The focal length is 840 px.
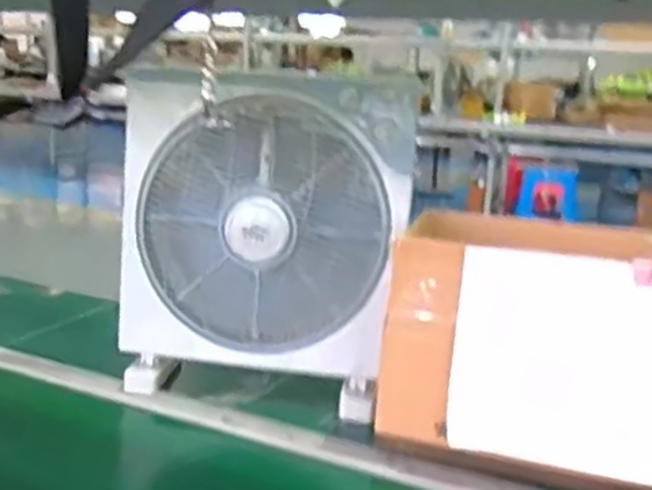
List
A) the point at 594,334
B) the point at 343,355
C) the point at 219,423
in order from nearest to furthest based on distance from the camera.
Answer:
the point at 594,334 < the point at 219,423 < the point at 343,355

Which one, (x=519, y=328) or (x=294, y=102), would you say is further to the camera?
(x=294, y=102)

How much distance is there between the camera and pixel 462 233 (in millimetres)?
1039

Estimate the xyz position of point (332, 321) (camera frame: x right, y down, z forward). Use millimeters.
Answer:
(8, 101, 1103)

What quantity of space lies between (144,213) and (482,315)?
459mm

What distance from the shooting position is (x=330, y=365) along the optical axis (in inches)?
46.43

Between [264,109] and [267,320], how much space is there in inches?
11.08

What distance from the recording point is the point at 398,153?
105.5 centimetres

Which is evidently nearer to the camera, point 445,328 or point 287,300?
point 445,328

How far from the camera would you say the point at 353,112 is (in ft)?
3.473

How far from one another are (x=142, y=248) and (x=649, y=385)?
62.7 centimetres

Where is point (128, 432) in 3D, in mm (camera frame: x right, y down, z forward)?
(-273, 258, 1139)

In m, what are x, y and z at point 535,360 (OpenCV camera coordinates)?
(0.218, 0.120, 0.898)

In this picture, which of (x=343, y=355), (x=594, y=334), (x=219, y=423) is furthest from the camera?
(x=343, y=355)

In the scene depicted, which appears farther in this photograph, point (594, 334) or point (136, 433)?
point (136, 433)

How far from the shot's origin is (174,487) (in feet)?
3.855

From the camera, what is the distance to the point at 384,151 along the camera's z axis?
1.052 m

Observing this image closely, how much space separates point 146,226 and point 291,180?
0.205 metres

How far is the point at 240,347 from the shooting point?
1166mm

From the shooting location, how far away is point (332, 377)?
1179 millimetres

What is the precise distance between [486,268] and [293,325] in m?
0.319

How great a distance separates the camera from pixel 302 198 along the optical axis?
3.479 feet

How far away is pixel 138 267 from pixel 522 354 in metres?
0.514
